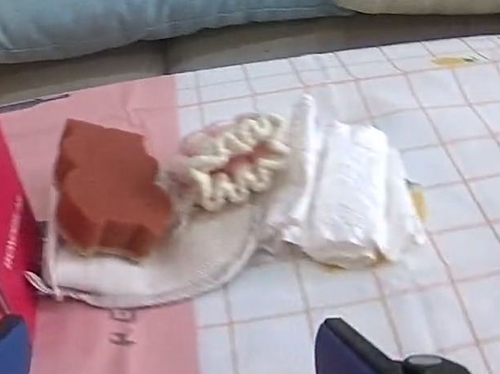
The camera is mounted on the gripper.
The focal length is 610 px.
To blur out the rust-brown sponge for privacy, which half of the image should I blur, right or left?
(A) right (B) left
(B)

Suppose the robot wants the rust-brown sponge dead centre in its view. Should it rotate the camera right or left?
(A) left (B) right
(A)

